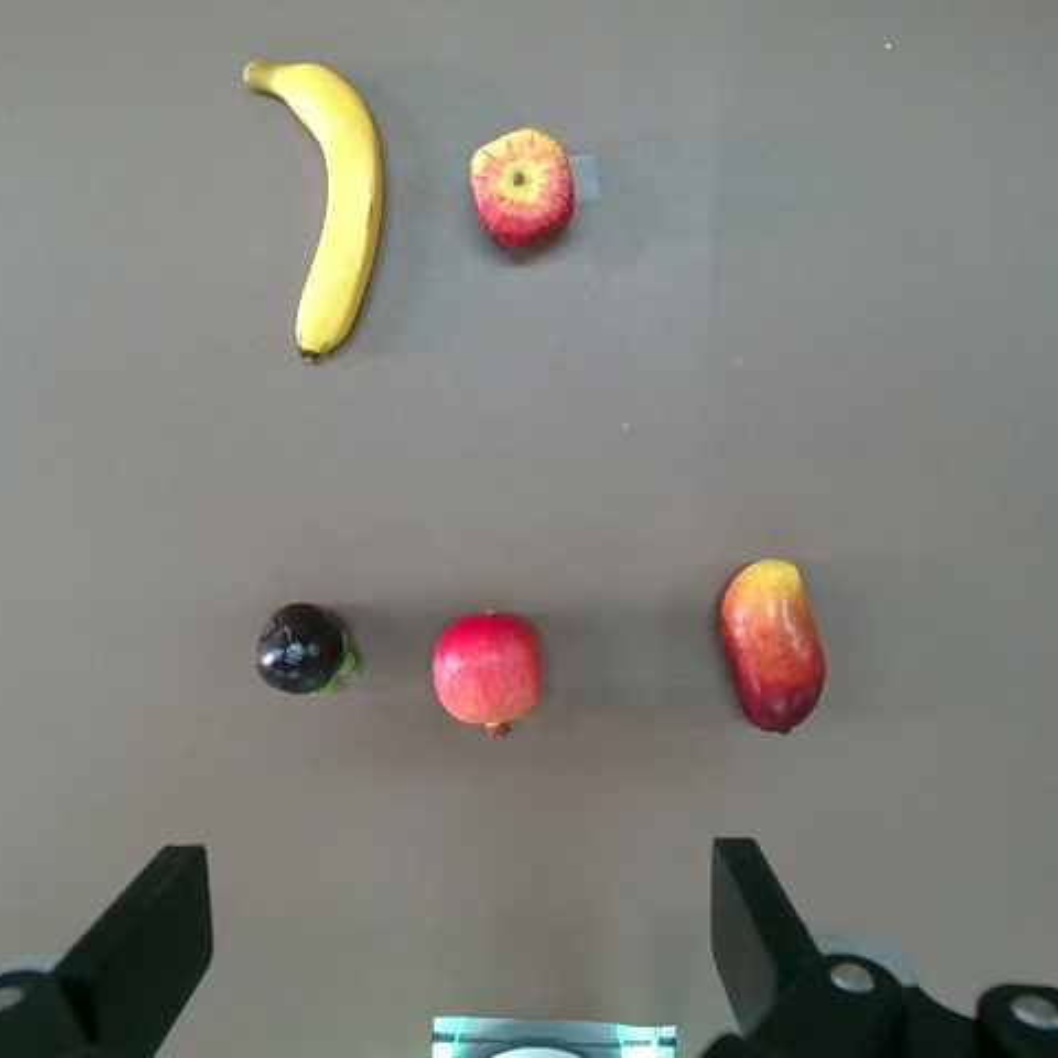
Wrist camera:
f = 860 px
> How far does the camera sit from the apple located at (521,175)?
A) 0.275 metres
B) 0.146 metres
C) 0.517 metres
C
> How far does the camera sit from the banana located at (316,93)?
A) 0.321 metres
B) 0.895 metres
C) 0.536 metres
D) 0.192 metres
C
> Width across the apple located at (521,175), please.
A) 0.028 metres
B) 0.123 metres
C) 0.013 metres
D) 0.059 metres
D
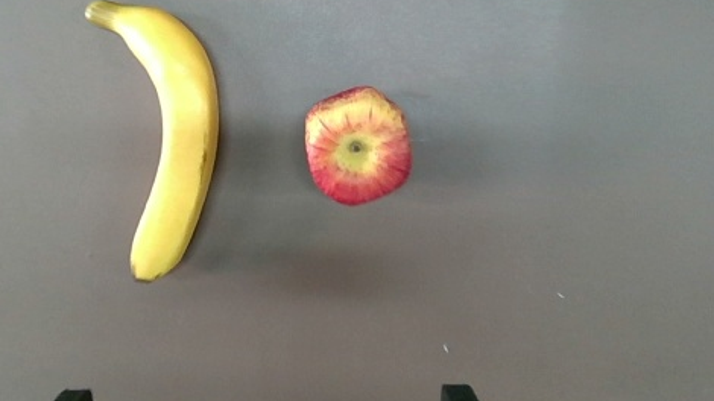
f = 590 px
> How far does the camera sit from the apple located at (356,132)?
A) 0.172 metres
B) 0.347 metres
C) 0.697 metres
B
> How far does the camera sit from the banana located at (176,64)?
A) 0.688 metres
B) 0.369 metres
B
